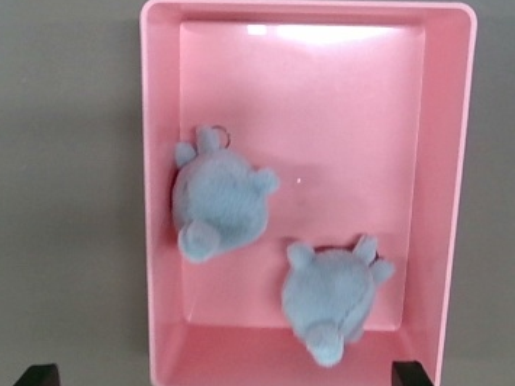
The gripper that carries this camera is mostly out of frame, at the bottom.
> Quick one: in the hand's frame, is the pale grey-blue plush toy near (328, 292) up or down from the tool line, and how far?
down: 8.4 centimeters
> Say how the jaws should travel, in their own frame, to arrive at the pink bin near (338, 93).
right: 8.3 centimeters, up: 8.6 centimeters and forward: 35.7 centimeters
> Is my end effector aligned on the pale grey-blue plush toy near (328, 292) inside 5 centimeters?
nope
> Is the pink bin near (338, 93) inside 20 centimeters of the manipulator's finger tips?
nope
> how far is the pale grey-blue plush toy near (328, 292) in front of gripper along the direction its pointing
around 31.1 centimeters
